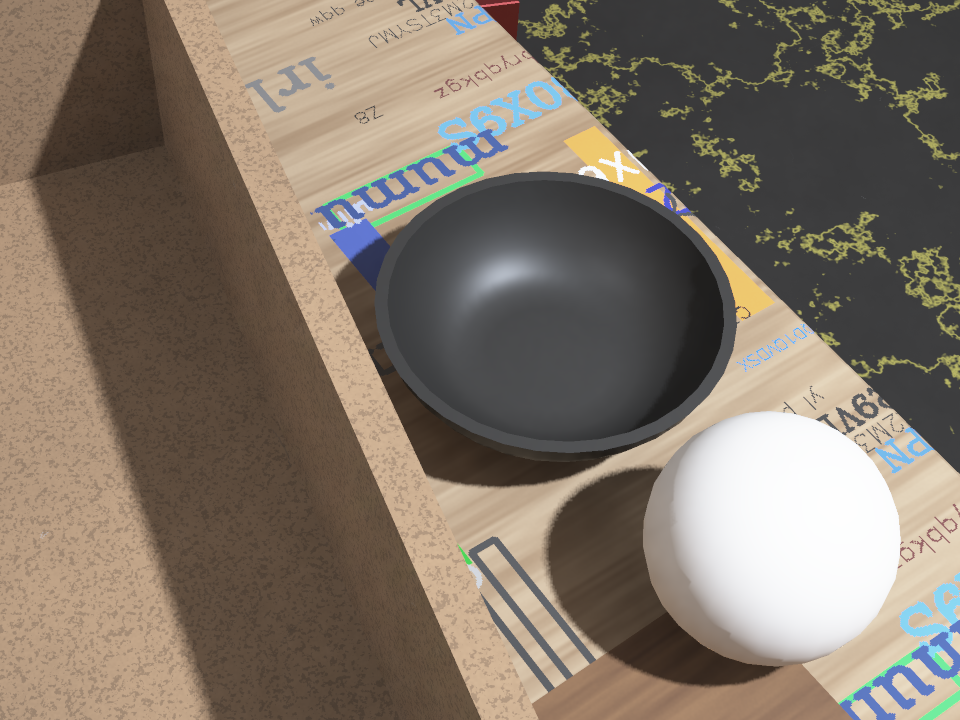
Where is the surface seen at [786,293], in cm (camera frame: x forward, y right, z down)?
(152.2, 29.4, -6.4)

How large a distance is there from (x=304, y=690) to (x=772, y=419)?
112 mm

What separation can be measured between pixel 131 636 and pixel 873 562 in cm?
15.5

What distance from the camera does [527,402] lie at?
14.91 inches

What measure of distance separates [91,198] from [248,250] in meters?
0.090

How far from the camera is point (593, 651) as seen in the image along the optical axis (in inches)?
13.54

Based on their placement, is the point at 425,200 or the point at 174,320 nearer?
the point at 174,320

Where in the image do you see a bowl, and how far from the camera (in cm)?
[555,315], 39.5 cm

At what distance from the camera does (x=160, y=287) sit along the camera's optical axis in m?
0.396

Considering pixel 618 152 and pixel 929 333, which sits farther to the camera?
pixel 929 333

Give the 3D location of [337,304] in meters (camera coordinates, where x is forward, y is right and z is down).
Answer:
(0.303, -0.027, -0.011)

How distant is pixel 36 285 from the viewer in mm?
395

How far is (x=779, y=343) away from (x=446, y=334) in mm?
84

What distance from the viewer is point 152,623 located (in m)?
0.340

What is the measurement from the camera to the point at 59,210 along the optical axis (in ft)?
1.346

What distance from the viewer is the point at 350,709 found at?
33.0cm

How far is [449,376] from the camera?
0.380 metres

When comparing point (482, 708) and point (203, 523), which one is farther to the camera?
point (203, 523)
